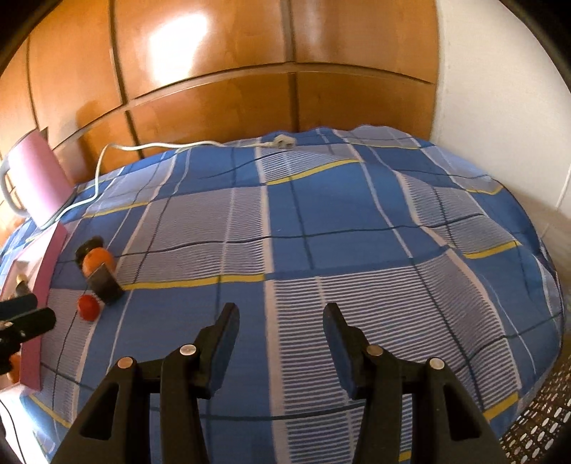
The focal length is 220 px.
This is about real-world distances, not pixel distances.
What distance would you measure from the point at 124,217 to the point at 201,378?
0.993ft

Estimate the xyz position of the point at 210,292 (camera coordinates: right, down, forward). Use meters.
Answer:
(-0.057, 0.035, 0.170)

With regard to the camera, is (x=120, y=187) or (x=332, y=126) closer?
(x=120, y=187)

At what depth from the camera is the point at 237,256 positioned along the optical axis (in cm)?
19.6

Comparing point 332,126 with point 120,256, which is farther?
point 332,126

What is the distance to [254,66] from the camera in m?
0.336

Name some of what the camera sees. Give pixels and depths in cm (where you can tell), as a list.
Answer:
- white wall (500, 89)
- plug (282, 141): 34.4 cm

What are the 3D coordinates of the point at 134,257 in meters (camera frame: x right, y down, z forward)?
(-0.164, 0.009, 0.206)

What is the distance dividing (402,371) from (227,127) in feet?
1.676

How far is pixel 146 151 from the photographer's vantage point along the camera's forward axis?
433 millimetres

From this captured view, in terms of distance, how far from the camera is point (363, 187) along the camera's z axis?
0.800 feet

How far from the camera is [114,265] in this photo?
18.9cm

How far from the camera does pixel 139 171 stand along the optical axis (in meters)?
0.376

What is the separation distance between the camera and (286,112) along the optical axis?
419 millimetres

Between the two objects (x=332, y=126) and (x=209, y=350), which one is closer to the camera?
(x=209, y=350)

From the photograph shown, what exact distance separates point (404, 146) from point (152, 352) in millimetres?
520

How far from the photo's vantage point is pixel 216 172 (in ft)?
1.047

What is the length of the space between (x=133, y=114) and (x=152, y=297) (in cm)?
47.5
